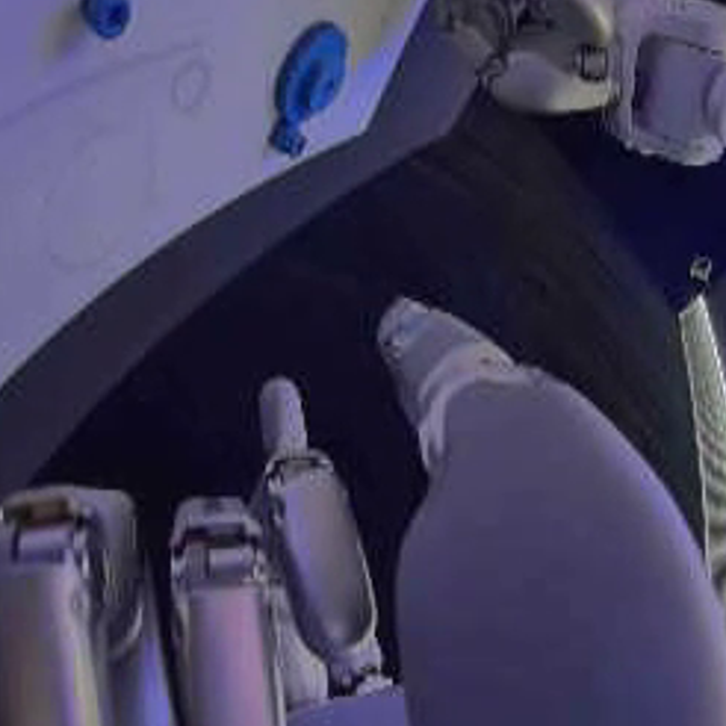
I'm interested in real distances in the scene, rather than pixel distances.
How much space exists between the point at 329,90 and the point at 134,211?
146 mm

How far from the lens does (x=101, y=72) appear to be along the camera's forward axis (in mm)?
129

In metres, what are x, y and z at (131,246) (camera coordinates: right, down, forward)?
(-0.135, -0.059, 0.214)

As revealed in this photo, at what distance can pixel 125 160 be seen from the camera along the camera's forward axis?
172mm

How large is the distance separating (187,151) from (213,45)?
0.05m

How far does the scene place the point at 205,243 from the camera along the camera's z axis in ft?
1.01

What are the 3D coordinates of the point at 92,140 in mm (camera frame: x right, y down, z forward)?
(-117, -82, 147)

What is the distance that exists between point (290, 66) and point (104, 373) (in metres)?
0.21

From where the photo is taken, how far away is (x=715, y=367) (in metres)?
1.68

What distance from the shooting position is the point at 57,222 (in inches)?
5.98

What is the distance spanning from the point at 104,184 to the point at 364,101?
27.2 centimetres

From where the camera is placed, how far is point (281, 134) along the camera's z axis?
270 millimetres

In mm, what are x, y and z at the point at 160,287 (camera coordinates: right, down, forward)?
(-152, -50, 284)

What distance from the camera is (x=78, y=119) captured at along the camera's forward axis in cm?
13.2

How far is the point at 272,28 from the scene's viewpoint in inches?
7.95

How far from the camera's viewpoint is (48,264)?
160 mm

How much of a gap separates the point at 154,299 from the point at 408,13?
0.29 metres
